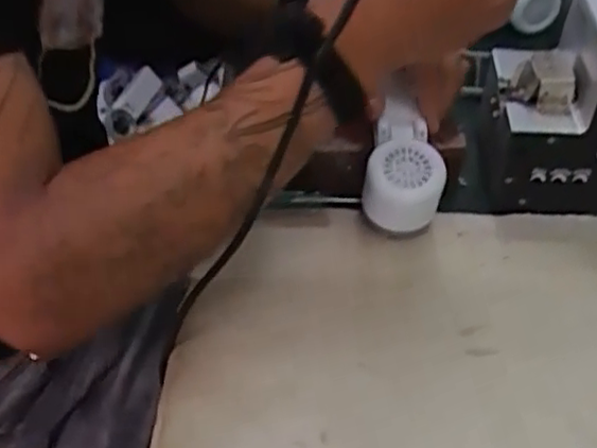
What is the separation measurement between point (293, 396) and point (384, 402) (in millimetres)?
57

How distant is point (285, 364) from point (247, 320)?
0.046 m

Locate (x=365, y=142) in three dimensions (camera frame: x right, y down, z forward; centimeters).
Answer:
(5.3, -6.4, 56.4)

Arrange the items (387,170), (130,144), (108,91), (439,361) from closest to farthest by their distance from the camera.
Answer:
(130,144), (439,361), (387,170), (108,91)

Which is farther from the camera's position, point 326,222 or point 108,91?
point 108,91

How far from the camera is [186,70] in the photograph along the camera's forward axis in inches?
43.69

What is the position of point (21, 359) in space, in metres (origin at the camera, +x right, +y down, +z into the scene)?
(-0.225, 0.111, 0.581)

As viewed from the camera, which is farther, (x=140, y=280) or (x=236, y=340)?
(x=236, y=340)

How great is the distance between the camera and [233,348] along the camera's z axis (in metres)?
0.456

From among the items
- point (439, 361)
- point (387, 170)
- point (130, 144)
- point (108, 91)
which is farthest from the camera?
point (108, 91)

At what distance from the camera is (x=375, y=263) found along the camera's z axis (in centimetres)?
51.3

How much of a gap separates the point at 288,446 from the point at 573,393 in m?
0.189

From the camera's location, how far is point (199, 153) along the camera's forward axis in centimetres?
39.3

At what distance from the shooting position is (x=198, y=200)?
1.308 ft

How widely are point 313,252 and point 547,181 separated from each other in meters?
0.189

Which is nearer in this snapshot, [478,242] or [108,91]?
[478,242]

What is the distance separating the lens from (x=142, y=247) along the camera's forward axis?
40.1 cm

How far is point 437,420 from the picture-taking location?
427 millimetres

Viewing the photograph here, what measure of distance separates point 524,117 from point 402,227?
12.4 centimetres

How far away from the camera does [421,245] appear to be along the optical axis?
1.751ft

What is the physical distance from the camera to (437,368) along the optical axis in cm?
45.2

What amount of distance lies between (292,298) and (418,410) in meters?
0.117

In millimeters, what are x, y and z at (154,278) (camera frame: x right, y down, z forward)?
(-83, 32, 413)
